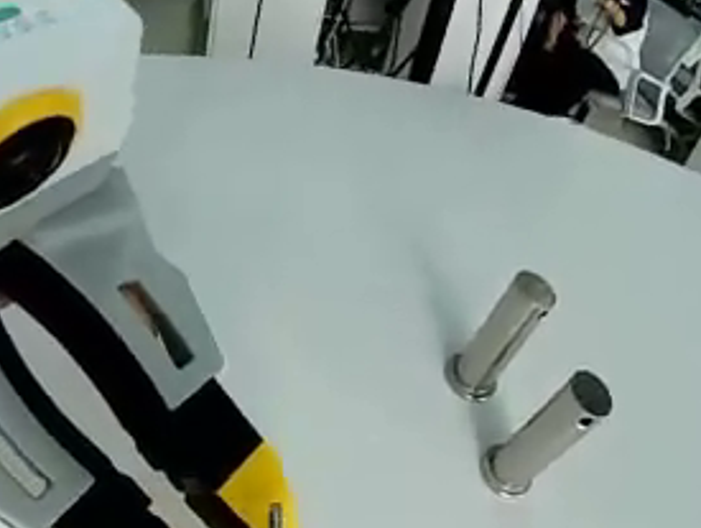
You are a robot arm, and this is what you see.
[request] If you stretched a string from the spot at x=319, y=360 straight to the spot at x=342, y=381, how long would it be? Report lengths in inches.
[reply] 0.5 in
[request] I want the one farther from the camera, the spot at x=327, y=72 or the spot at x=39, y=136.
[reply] The spot at x=327, y=72
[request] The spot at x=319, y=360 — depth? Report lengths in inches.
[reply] 9.1 in
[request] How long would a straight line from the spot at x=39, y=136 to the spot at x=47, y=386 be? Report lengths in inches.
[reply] 5.9 in
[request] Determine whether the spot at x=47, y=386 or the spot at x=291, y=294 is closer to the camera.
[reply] The spot at x=47, y=386
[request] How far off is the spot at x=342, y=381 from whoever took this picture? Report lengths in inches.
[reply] 8.9 in
